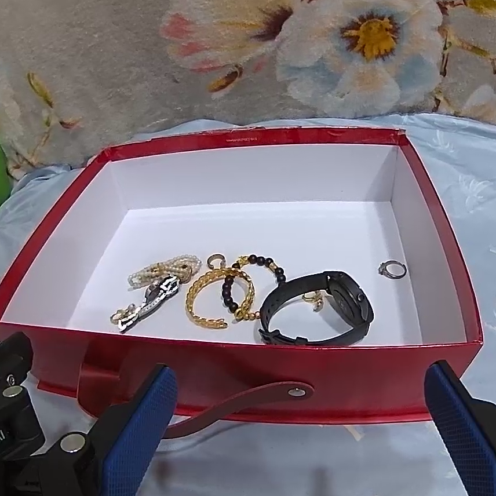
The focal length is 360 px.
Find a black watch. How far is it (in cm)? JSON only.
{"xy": [349, 299], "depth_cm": 25.7}
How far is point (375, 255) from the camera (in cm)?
33.5
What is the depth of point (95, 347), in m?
0.18
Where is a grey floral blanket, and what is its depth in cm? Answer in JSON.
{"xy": [81, 16], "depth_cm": 30.4}
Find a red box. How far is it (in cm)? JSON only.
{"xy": [316, 199], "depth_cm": 39.2}
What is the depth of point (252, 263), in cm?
33.0
